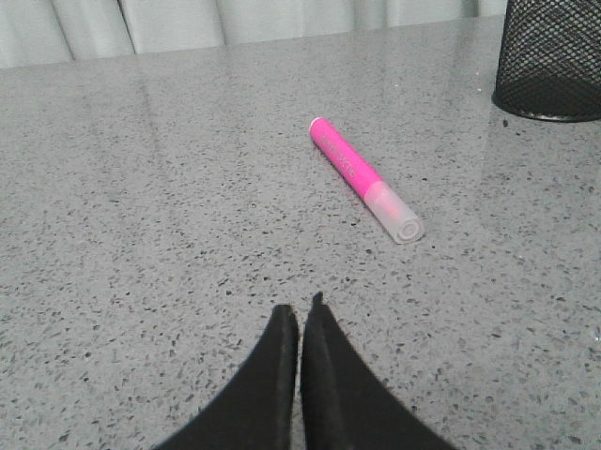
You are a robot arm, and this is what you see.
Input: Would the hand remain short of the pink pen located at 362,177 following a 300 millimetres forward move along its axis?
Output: no
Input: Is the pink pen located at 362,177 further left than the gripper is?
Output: no
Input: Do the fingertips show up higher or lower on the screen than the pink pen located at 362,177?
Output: lower
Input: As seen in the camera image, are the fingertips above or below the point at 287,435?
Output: above
